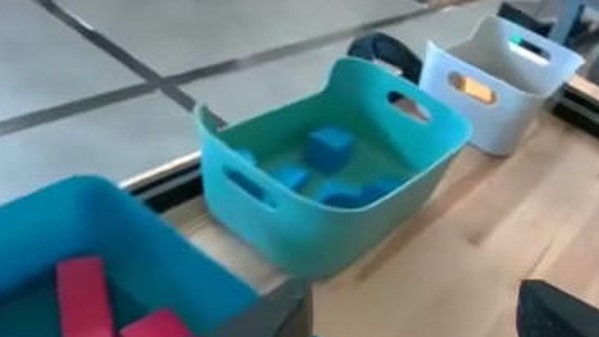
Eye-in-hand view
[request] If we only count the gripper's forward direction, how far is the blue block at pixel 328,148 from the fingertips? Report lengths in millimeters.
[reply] 351
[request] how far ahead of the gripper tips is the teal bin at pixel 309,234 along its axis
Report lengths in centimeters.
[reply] 22
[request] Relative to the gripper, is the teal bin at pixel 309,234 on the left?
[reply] yes
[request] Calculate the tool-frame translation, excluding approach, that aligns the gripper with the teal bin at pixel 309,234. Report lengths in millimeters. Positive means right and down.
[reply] (-52, 73)
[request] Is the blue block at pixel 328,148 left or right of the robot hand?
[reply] left
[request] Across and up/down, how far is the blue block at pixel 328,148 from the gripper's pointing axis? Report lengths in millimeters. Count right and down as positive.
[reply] (-51, 51)
